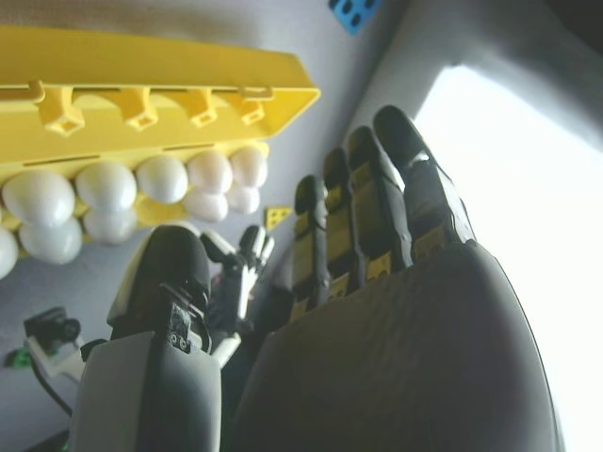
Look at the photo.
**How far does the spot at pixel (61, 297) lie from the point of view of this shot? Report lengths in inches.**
approx. 12.8 in

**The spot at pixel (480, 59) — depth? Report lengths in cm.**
approx. 30.9 cm

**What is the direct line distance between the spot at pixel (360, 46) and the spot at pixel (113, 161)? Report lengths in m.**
approx. 0.290 m

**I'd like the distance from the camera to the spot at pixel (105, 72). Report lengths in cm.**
approx. 15.9 cm

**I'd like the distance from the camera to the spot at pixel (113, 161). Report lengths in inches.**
approx. 9.4 in

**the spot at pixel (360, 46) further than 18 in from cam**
no

